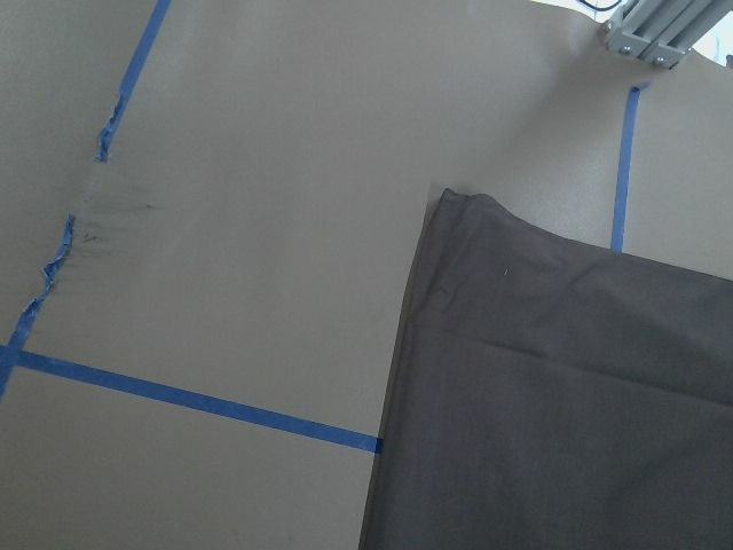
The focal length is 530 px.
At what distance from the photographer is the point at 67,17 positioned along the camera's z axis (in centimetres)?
40.7

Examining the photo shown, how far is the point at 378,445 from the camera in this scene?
358mm

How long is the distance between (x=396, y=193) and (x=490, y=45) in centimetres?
16.6

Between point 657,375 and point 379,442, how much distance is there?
0.22 metres

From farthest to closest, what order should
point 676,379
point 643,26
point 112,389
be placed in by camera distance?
1. point 643,26
2. point 676,379
3. point 112,389

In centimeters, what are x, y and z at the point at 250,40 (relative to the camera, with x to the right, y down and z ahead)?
(-9.3, -19.0, 42.5)

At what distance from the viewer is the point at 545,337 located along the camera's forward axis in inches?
15.53

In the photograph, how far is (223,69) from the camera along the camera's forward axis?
41.5 centimetres

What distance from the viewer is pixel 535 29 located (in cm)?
46.9

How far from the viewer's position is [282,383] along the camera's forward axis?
1.181ft

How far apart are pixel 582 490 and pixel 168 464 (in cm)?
27.8

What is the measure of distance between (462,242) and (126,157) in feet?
0.83

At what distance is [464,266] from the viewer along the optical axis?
400 millimetres

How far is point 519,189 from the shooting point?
1.398ft

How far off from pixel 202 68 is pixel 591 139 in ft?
1.06

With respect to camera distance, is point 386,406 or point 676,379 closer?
point 386,406

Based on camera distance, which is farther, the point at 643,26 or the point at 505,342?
the point at 643,26

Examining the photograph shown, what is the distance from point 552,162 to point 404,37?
16.2 cm

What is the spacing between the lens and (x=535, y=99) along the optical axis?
451 mm

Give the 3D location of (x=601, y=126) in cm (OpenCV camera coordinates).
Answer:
(20.0, -12.9, 45.3)

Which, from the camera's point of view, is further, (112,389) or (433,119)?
(433,119)

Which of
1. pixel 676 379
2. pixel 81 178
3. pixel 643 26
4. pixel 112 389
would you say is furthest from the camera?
pixel 643 26

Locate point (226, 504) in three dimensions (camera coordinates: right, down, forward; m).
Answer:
(-0.089, 0.143, 0.336)
